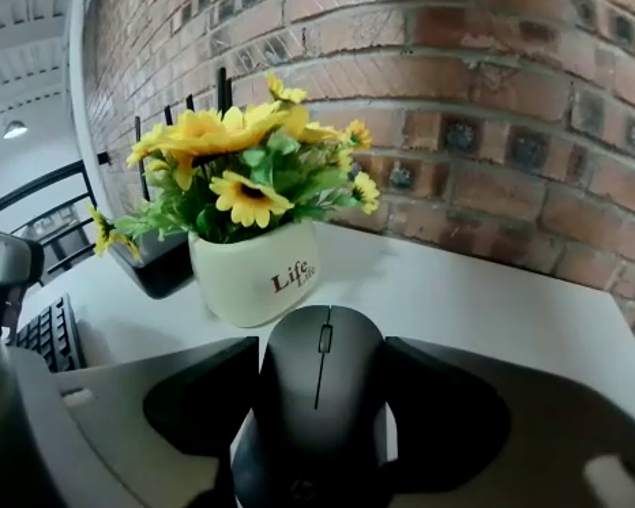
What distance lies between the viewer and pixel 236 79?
0.27 meters

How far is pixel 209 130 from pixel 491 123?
27.0 centimetres

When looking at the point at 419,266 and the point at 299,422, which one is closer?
the point at 299,422

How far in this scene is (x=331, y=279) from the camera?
0.22 metres

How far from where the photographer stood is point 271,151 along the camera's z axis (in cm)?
10.1

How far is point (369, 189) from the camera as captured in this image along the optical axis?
0.505 ft

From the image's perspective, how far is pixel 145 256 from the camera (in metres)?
0.18

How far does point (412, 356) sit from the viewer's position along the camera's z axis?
7.0 cm

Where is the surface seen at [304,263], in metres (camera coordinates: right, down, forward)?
(-0.011, 0.008, 0.180)

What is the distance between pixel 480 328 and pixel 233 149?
0.778ft

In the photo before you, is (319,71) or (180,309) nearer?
(180,309)

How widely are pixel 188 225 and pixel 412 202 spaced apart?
0.25 m

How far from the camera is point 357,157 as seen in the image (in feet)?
0.83

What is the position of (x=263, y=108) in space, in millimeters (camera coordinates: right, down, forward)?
(-38, -101, 120)

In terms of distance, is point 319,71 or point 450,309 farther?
point 319,71

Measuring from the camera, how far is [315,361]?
0.08 meters

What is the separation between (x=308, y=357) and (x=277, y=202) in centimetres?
7.1

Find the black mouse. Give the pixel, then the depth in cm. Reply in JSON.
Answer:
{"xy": [318, 425], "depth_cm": 6.6}
